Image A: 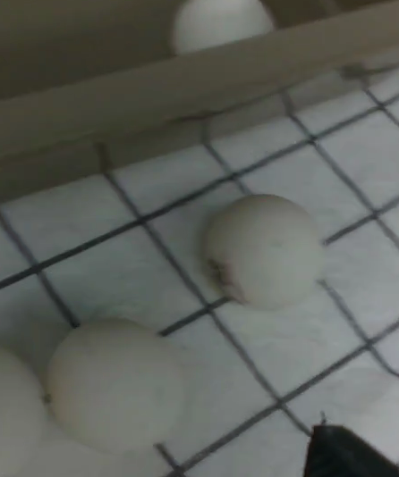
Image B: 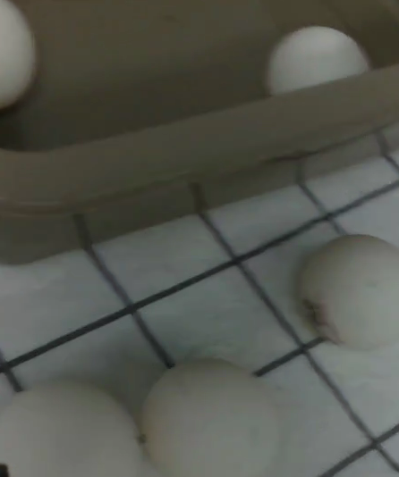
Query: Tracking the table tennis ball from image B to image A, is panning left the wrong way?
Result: no
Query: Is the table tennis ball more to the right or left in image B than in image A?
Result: right
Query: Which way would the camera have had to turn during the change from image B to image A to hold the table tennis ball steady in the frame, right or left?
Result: left
